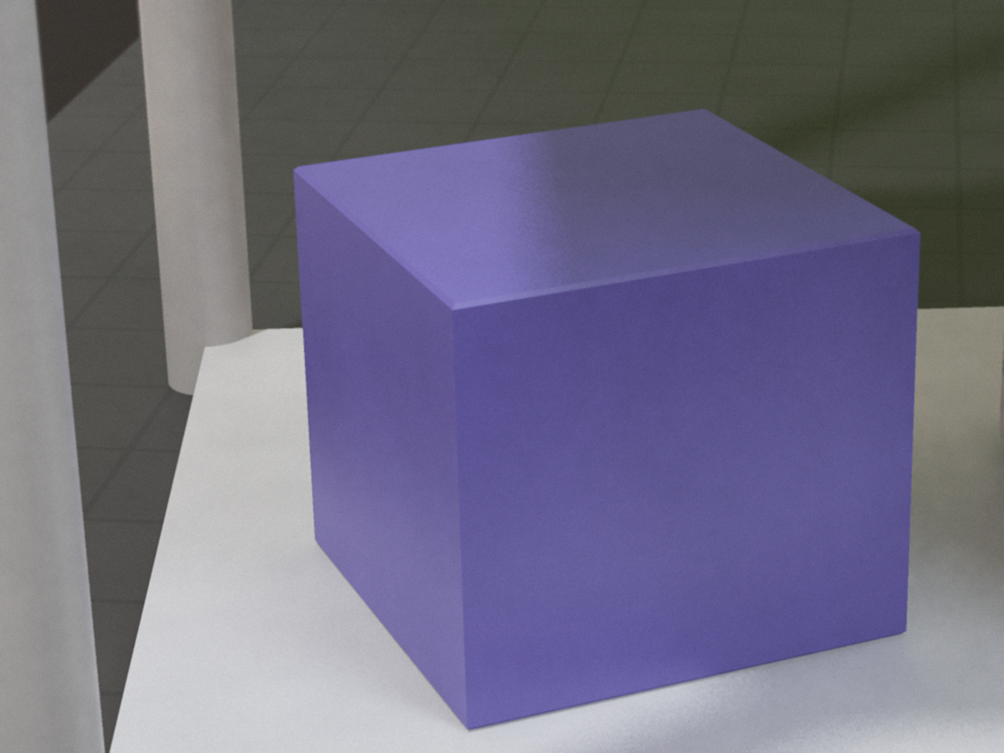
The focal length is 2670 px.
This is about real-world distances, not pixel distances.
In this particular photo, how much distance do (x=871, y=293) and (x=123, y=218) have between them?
36.2 centimetres

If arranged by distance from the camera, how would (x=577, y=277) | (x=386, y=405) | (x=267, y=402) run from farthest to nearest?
1. (x=267, y=402)
2. (x=386, y=405)
3. (x=577, y=277)

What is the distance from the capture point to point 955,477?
1.867 ft

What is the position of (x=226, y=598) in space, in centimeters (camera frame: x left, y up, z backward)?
(5.4, -4.4, -52.5)

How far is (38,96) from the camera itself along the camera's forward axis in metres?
0.35

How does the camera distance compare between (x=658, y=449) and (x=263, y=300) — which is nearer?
(x=658, y=449)

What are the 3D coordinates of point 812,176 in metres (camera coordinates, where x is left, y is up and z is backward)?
(-0.058, 0.038, -0.502)

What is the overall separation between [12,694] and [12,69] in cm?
8.9

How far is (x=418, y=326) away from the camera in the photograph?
461 millimetres

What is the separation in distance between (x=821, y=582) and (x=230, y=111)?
216 millimetres

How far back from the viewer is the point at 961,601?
1.691ft

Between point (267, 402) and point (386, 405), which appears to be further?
point (267, 402)

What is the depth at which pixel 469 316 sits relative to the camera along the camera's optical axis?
0.44 m

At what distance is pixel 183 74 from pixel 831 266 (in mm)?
213

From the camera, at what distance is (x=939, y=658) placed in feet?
1.62

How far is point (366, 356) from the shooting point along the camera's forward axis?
0.49m

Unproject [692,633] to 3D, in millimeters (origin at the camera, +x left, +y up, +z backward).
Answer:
(-35, -47, -484)

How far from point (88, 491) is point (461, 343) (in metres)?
0.18

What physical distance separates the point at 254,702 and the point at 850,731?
107 millimetres

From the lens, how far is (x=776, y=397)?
473 millimetres

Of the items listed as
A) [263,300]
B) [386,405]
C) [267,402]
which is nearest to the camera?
[386,405]

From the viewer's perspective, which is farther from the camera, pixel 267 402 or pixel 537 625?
pixel 267 402

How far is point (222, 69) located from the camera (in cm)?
63.1
